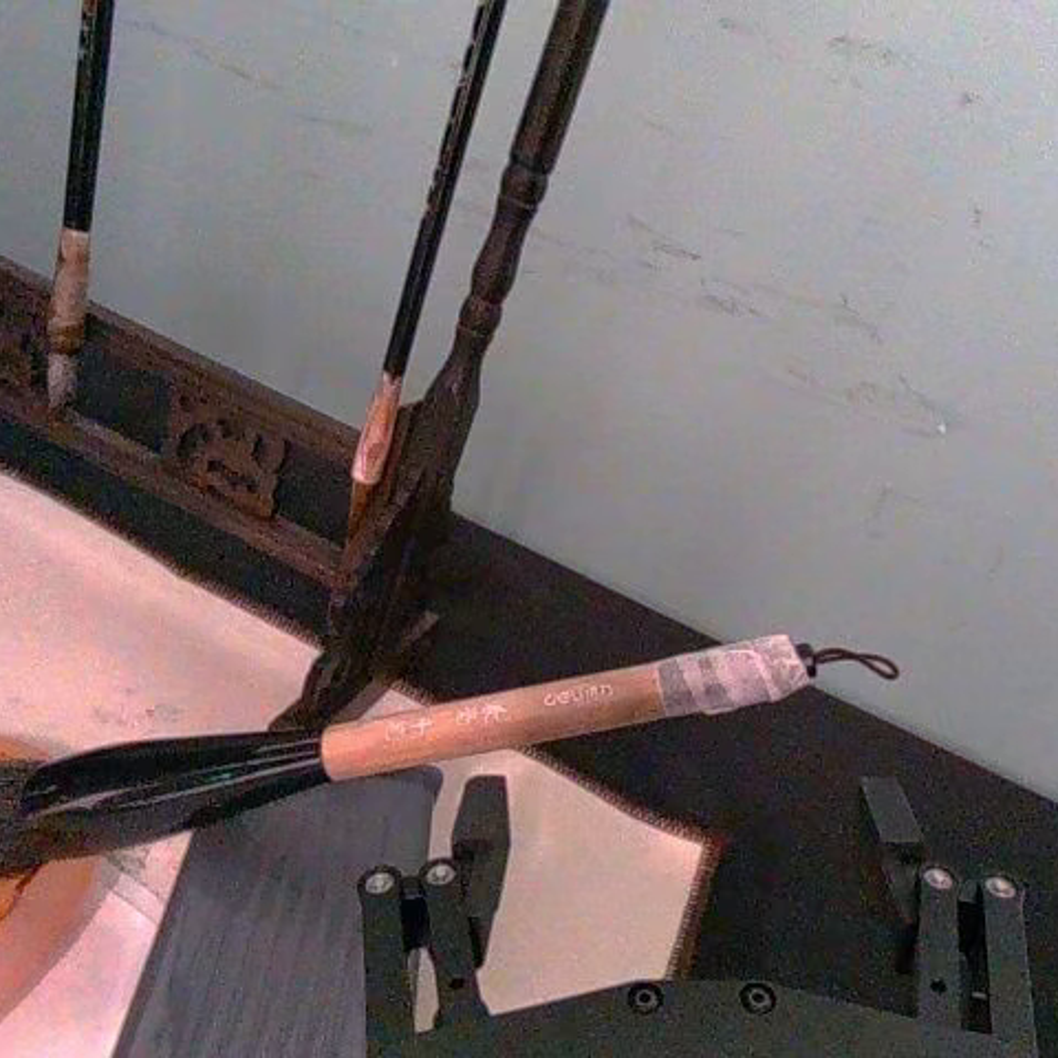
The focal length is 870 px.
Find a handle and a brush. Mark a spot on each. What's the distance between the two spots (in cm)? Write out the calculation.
Handle: at (759, 671), depth: about 19.6 cm
Brush: at (14, 814), depth: about 20.5 cm
Gap in the image plane: about 18.0 cm
Depth gap = 20.5 - 19.6 = 0.9 cm
Total distance = sqrt(gap in the image plane^2 + depth gap^2) = sqrt(18.0^2 + 0.9^2) = 18.0 cm
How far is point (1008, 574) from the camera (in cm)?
42.7
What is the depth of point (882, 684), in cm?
46.5
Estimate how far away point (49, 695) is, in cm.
28.6
